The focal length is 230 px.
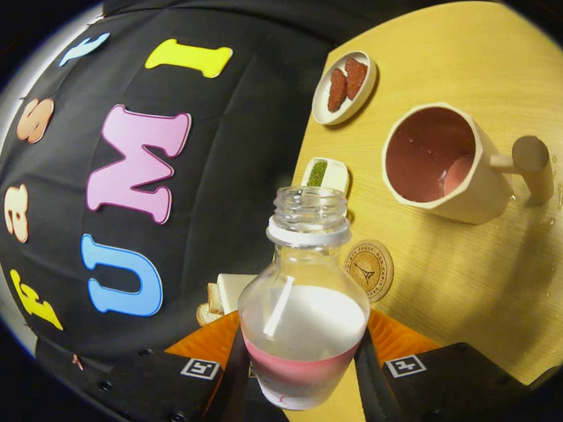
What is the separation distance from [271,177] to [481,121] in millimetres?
568

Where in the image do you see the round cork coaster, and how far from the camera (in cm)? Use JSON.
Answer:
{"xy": [371, 269], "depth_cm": 25.7}

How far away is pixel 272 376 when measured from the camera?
0.086 meters

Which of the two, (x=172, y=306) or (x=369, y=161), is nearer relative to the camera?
(x=369, y=161)

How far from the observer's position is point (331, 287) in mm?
84

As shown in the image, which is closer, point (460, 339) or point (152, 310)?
point (460, 339)

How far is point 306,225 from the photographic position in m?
0.078

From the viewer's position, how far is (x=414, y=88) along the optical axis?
24.0 cm

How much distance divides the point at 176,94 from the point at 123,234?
19.75 inches

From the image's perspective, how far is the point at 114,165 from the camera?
0.525 metres

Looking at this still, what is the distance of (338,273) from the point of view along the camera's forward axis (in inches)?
3.50

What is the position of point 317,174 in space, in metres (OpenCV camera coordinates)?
(0.068, -0.082, 0.432)

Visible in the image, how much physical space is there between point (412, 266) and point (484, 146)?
0.170 m

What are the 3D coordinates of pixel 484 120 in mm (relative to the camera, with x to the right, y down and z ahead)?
(201, -108, 140)

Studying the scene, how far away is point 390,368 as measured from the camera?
5.5cm

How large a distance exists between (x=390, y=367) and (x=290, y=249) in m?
0.066

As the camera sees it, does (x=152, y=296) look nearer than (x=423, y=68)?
No

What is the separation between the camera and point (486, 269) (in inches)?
5.01
